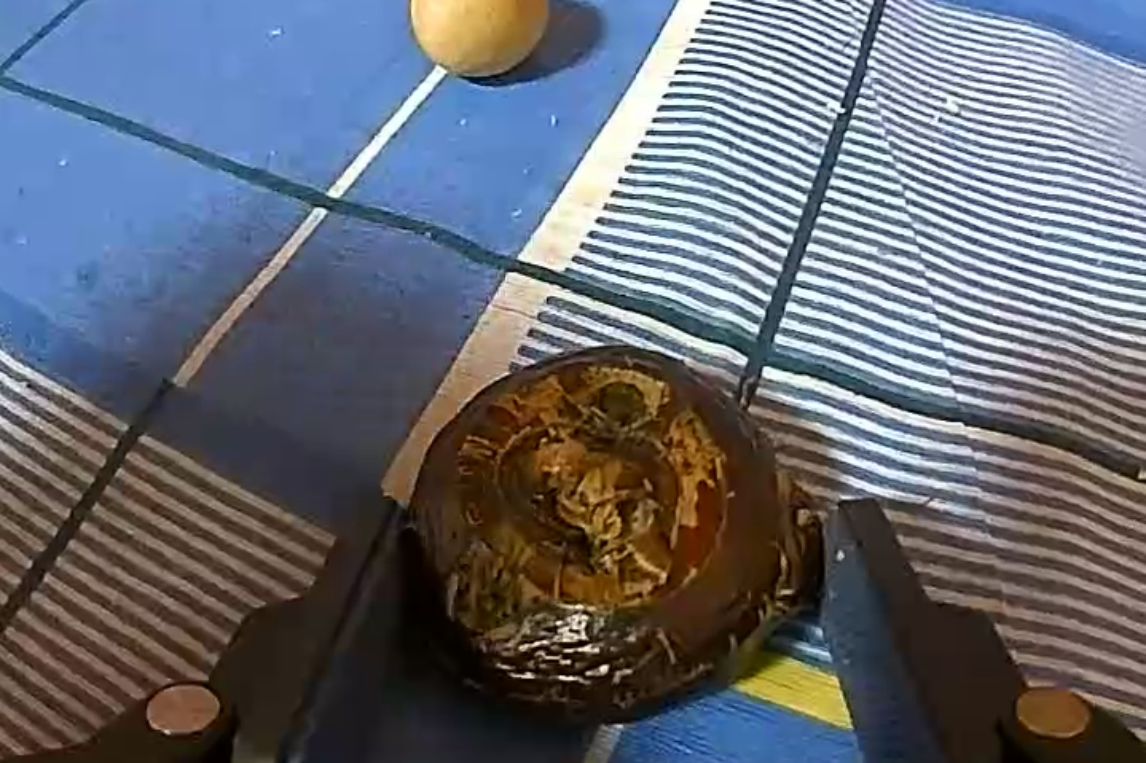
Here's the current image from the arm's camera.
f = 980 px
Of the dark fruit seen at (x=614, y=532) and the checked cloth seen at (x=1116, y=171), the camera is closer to the dark fruit.
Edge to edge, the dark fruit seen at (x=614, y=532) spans 41 mm.
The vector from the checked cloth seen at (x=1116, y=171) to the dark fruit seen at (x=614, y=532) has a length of 125 mm.
